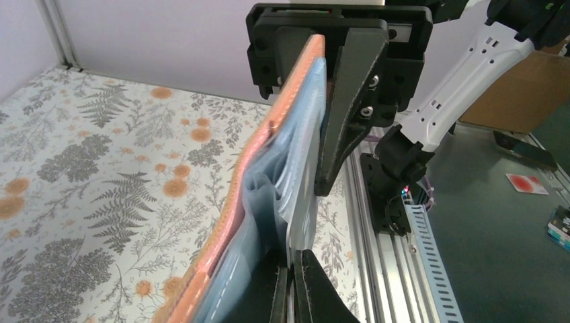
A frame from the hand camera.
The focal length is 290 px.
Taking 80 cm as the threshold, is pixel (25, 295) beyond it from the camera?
no
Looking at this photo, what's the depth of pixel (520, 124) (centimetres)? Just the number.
83.9
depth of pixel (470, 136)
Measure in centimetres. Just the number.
79.9
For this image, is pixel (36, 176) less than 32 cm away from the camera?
no
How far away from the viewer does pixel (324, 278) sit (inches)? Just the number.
2.8
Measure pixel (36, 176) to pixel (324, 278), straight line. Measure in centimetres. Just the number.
58.9
